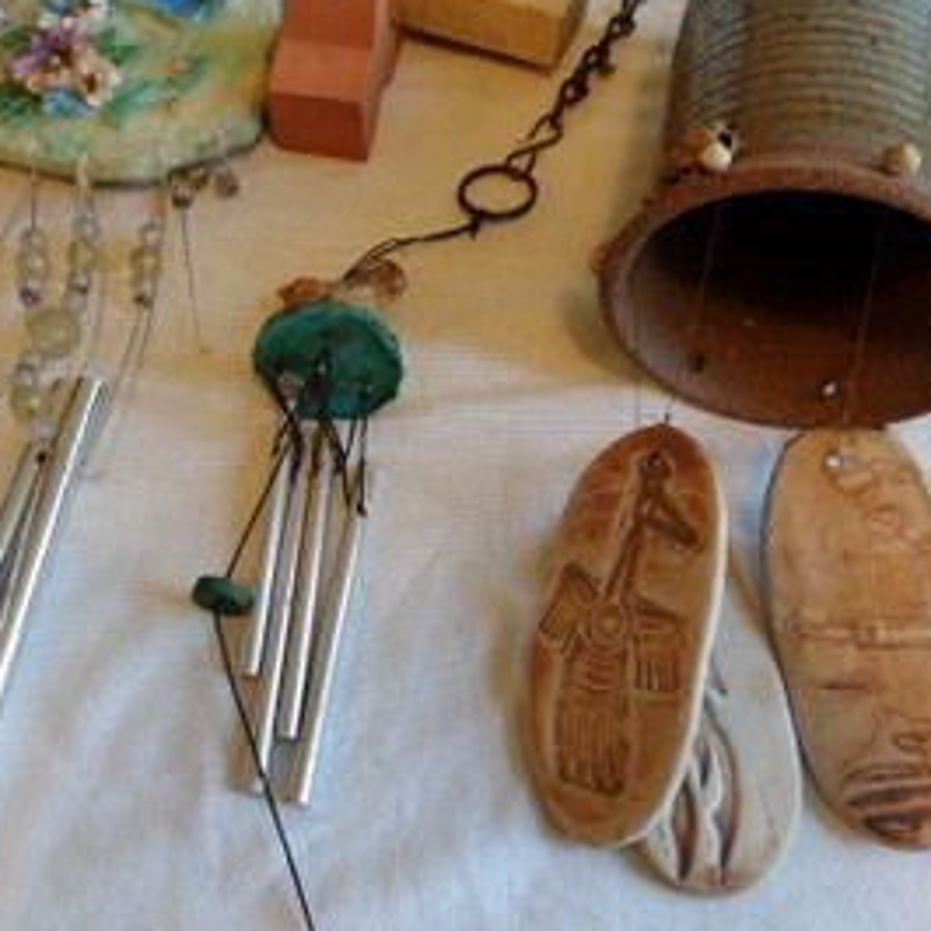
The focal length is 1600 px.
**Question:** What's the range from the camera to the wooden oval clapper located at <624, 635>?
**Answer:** about 299 millimeters

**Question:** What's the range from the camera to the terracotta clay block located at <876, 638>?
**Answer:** about 298 millimeters

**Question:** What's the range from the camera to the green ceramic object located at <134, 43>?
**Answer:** about 397 millimeters

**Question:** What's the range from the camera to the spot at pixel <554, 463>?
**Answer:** about 340 millimeters

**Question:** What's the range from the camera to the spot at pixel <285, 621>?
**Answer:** about 311 millimeters

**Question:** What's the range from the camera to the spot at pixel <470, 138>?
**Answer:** about 398 millimeters

